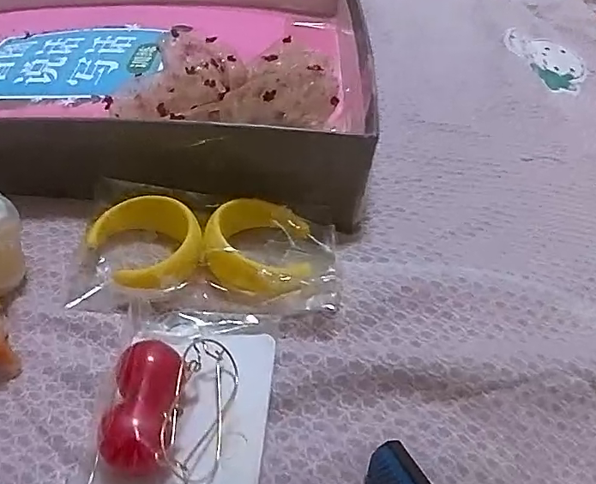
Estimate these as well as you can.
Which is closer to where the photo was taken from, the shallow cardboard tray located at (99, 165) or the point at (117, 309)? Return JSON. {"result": "point at (117, 309)"}
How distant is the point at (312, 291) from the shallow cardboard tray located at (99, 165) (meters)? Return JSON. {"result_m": 0.09}
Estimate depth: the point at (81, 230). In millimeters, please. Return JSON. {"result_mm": 171}
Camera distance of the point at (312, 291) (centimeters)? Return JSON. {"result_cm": 16}
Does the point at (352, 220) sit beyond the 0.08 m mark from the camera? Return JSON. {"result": true}
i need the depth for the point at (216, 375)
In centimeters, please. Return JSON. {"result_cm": 13}
